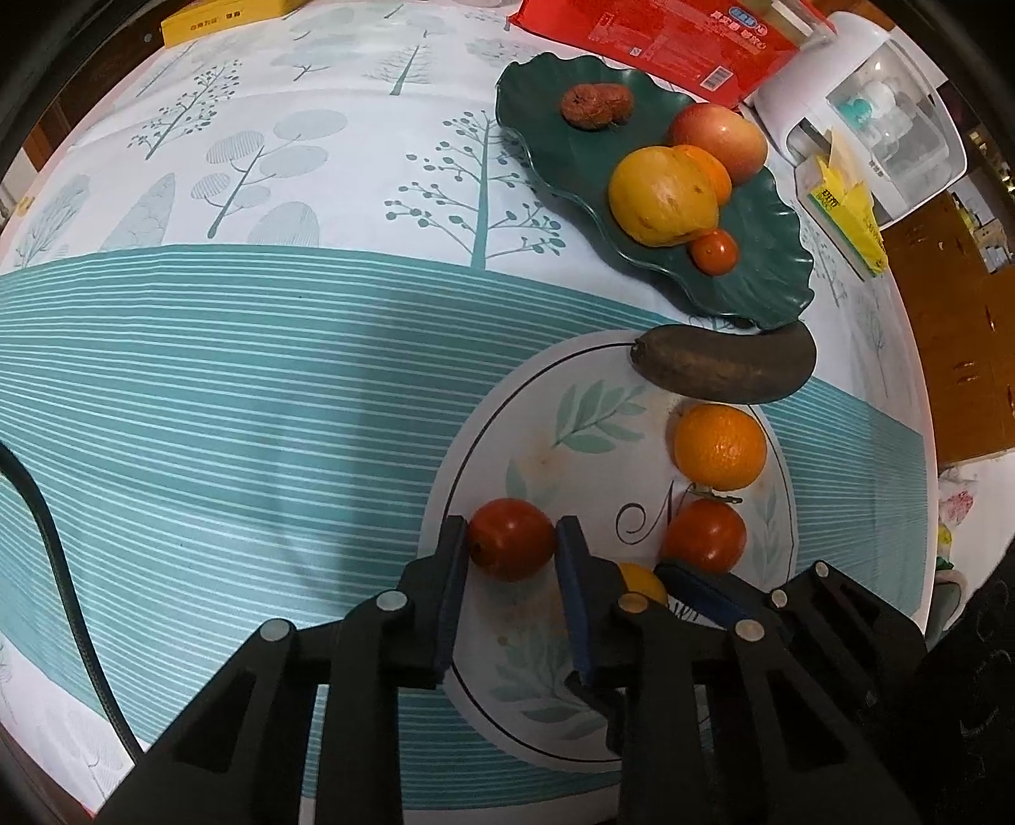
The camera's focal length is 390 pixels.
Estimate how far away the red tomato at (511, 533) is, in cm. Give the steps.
Actual span ≈ 2.6 cm
Opposite edges: (511, 498), (511, 582)
Span in the image = 582 - 498 = 84 px
Depth = focal length · actual span / span in the image = 390 · 2.6 / 84 = 12.1 cm
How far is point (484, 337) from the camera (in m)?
0.146
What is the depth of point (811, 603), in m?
0.100
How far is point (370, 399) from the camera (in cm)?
13.1
